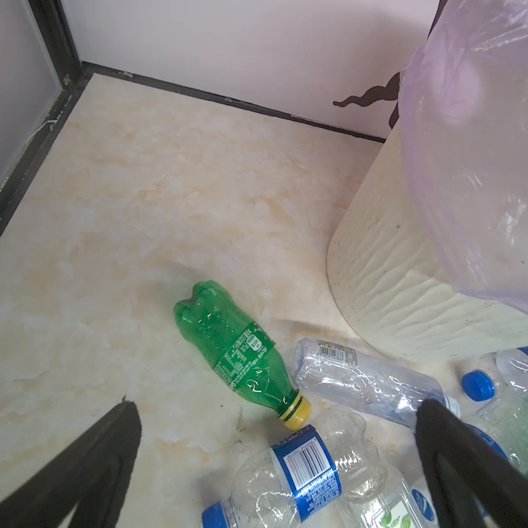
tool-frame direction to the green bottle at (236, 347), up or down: down
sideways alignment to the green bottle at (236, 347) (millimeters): 34 to the left
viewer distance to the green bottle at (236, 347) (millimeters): 280
